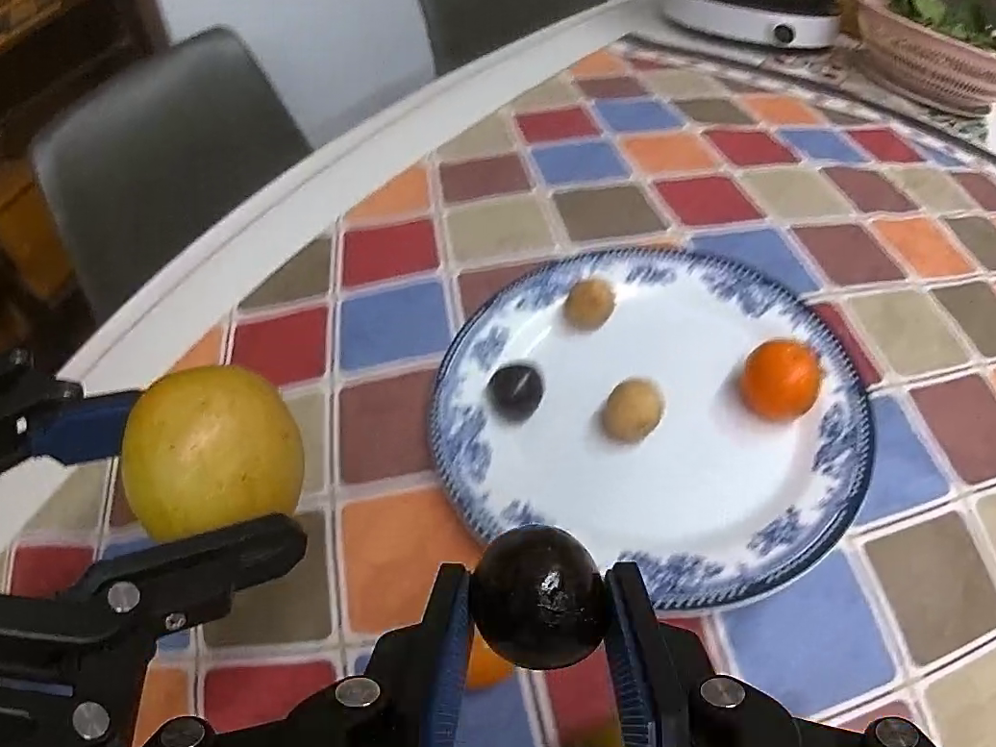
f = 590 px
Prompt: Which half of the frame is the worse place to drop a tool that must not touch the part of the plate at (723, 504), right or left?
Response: right

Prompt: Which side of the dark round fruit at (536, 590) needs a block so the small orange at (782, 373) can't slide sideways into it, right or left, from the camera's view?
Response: right

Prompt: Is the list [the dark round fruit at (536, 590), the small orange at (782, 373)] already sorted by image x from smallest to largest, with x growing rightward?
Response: yes

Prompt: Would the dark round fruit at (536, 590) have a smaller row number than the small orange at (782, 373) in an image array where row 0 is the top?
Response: no

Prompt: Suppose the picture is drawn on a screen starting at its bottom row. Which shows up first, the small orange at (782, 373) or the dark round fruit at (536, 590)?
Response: the dark round fruit

